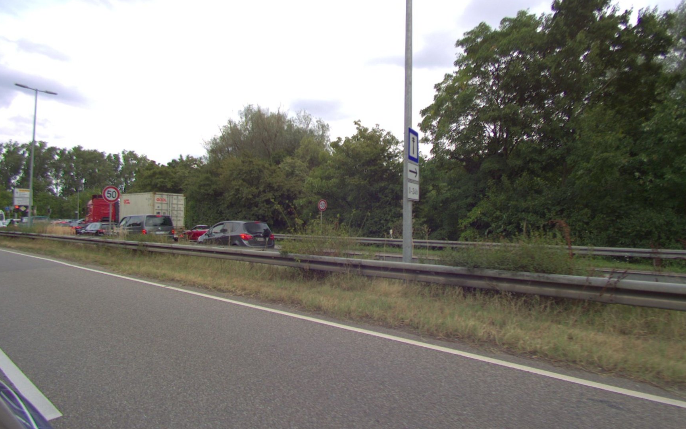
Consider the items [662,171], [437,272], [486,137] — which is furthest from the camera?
[486,137]

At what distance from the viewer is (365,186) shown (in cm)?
2802

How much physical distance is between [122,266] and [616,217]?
71.6 feet

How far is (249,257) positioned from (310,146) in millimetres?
44250

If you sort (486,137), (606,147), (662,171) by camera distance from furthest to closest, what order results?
(486,137) > (662,171) > (606,147)

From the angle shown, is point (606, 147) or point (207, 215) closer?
point (606, 147)

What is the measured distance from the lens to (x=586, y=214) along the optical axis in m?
20.0

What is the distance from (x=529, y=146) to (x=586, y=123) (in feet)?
9.95

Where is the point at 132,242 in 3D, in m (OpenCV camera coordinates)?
(-8.06, 1.03, 15.10)

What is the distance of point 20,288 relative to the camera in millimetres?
8891

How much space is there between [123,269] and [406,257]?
8559 millimetres

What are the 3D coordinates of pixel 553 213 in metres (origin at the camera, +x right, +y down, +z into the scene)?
(10.97, -0.08, 20.74)

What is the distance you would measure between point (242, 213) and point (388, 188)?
1722cm

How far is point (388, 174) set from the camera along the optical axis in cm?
2957

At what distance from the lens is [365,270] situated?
742 centimetres

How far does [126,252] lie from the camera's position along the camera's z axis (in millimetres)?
15611

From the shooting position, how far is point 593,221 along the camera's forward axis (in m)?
19.7

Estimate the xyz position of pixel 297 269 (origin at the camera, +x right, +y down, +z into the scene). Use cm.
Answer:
(-104, 121, 888)

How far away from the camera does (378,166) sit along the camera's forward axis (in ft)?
102

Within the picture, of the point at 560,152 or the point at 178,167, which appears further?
the point at 178,167

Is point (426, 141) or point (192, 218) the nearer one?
point (426, 141)

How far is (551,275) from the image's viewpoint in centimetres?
530

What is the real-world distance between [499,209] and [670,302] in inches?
754
